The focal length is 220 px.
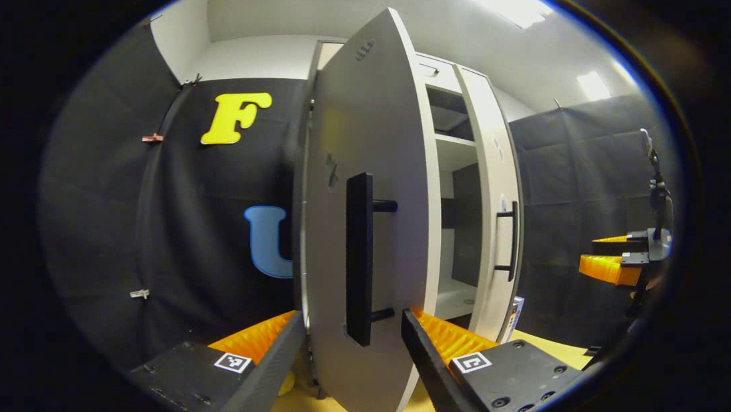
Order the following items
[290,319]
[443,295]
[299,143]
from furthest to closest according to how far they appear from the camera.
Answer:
[443,295] → [299,143] → [290,319]

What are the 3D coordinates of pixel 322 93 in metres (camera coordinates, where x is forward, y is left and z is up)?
(0.364, 0.082, 0.255)

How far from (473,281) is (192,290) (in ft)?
3.600

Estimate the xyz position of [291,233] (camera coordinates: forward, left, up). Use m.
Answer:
(0.840, 0.308, -0.128)

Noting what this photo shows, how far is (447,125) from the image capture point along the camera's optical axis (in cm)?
70.6

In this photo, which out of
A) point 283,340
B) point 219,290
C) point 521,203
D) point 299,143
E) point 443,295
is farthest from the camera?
point 219,290

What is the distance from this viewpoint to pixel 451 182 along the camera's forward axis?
77.2 centimetres

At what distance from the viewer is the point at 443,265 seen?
2.436 ft

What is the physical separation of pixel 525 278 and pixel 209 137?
1.945 metres

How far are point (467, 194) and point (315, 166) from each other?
555 mm

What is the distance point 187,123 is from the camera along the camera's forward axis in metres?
0.641

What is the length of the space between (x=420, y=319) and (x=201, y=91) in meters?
1.255

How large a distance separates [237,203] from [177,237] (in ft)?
1.069

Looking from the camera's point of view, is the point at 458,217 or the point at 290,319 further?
the point at 458,217

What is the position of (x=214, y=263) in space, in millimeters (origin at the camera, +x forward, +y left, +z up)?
(681, 612, -262)

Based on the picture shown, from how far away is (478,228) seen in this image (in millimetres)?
621

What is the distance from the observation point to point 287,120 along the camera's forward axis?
0.869 metres

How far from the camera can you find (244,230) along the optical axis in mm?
755

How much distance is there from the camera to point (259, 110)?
813mm

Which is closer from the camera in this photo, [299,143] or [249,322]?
[299,143]

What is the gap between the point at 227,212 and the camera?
72.7 cm

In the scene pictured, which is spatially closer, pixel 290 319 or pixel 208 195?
pixel 290 319

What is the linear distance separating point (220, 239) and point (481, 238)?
3.139 feet
